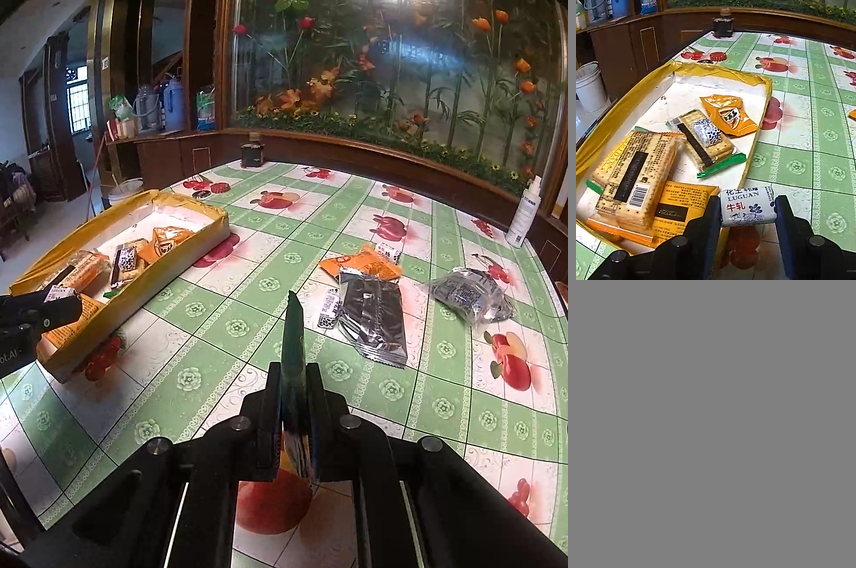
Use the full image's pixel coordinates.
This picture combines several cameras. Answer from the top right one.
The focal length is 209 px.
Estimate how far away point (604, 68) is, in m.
1.299
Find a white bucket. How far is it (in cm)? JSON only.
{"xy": [588, 85], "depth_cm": 132.7}
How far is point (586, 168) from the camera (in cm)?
19.1
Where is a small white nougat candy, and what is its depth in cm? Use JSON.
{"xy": [747, 206], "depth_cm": 11.1}
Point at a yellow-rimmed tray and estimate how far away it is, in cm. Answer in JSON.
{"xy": [723, 73], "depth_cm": 32.7}
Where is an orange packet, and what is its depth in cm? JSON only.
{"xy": [729, 115], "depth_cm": 27.3}
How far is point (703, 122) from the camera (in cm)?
23.3
